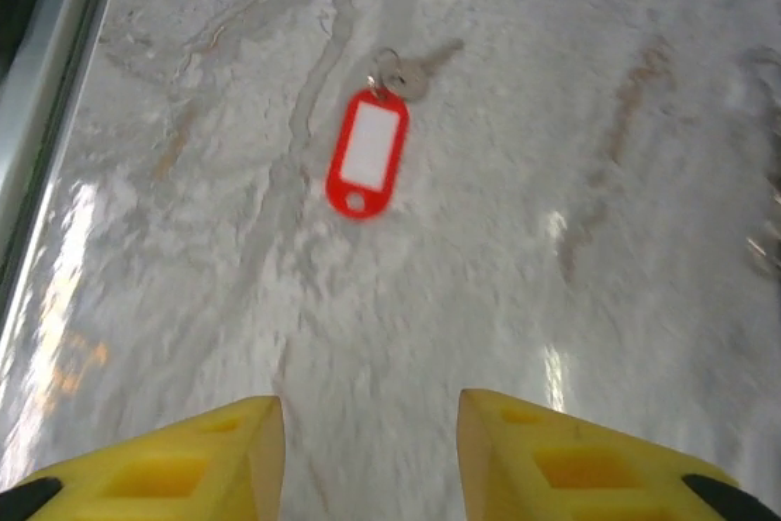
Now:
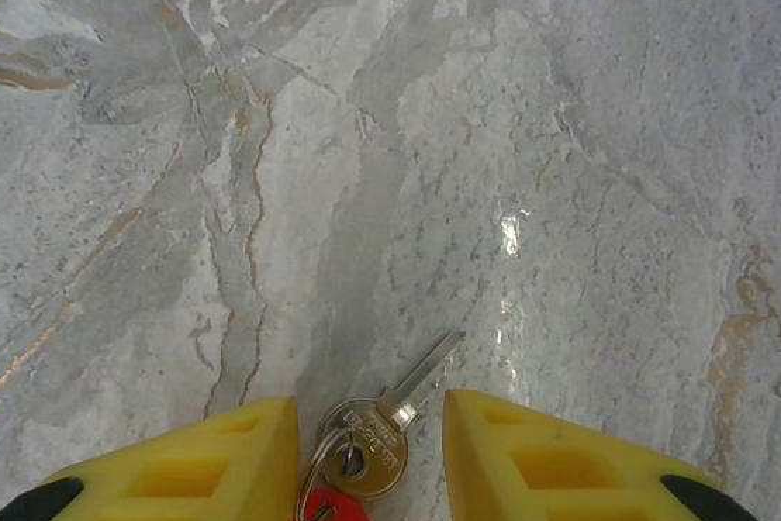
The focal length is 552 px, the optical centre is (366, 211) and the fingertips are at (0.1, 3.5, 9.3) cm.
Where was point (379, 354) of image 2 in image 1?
[414, 43]
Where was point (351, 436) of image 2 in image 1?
[399, 72]
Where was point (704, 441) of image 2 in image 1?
[609, 125]
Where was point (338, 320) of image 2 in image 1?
[392, 24]
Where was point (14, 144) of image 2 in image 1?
out of view
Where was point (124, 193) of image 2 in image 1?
out of view
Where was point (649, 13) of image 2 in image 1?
out of view
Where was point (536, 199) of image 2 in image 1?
out of view
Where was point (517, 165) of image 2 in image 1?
out of view
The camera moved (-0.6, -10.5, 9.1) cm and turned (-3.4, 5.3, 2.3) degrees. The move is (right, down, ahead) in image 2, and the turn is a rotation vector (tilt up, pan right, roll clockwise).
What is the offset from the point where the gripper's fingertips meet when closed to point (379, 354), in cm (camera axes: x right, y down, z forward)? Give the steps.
Match in image 1: (414, 43)
Lens distortion: small
With the camera's turn undone = (414, 43) rotated by (3.4, -5.3, -2.3) degrees = (356, 6)
Shift in y = 6 - 354 = -348 px
Pixels from centre = 6 - 211 = -205 px
Depth = (focal length * move down - pixels from centre * move ahead) / shift = (552 * (-10.5) - (-205) * 9.1) / (-348) = (-5796 - (-1865.5)) / (-348) = -3930.5 / (-348) = 11.3 cm
Right of the camera = (x - centre x) * depth / focal length = (379 - 366) * 11.3 / 552 = 0.3 cm
Down from the camera = (y - centre y) * depth / focal length = (354 - 211) * 11.3 / 552 = 2.9 cm
Offset = (right, down, depth) - fingertips = (0.3, 2.9, 11.3) - (0.1, 3.5, 9.3) = (0.2, -0.6, 2.0) cm
Between the fingers? no
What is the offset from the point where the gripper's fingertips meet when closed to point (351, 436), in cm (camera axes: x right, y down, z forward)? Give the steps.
Match in image 1: (399, 72)
Lens distortion: small
With the camera's turn undone = (399, 72) rotated by (3.4, -5.3, -2.3) degrees = (342, 37)
Shift in y = 37 - 436 = -399 px
Pixels from centre = 37 - 211 = -174 px
Depth = (focal length * move down - pixels from centre * move ahead) / shift = (552 * (-10.5) - (-174) * 9.1) / (-399) = (-5796 - (-1583.4)) / (-399) = -4212.6 / (-399) = 10.6 cm
Right of the camera = (x - centre x) * depth / focal length = (351 - 366) * 10.6 / 552 = -0.3 cm
Down from the camera = (y - centre y) * depth / focal length = (436 - 211) * 10.6 / 552 = 4.3 cm
Offset = (right, down, depth) - fingertips = (-0.3, 4.3, 10.6) - (0.1, 3.5, 9.3) = (-0.4, 0.8, 1.3) cm
Between the fingers? maybe
